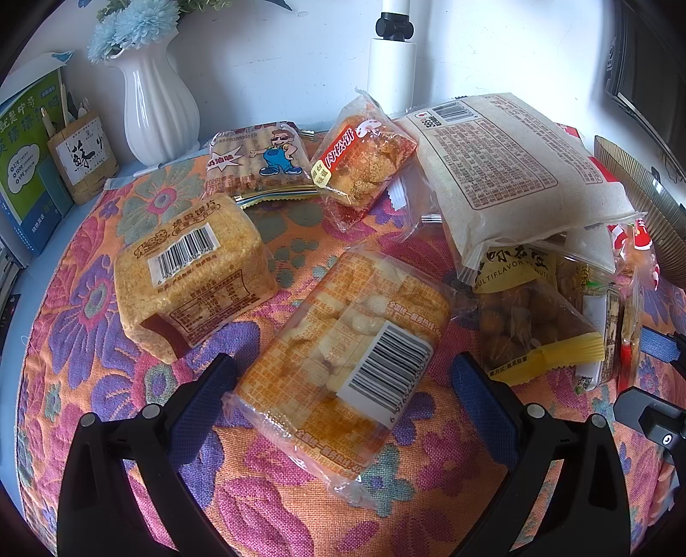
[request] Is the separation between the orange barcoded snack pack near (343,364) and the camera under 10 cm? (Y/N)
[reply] Y
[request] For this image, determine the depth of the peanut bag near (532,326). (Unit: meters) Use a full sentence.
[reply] The peanut bag near (532,326) has a depth from the camera of 0.095 m.
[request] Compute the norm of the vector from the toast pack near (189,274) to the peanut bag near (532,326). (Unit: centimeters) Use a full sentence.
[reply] The vector from the toast pack near (189,274) to the peanut bag near (532,326) has a length of 14.8 cm.
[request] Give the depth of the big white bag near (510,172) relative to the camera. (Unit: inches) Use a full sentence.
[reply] The camera is separated from the big white bag near (510,172) by 3.2 in.
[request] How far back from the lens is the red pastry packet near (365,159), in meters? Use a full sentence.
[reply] In this image, the depth of the red pastry packet near (365,159) is roughly 0.132 m.
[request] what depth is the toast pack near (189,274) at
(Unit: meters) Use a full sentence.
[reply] The toast pack near (189,274) has a depth from the camera of 0.093 m.
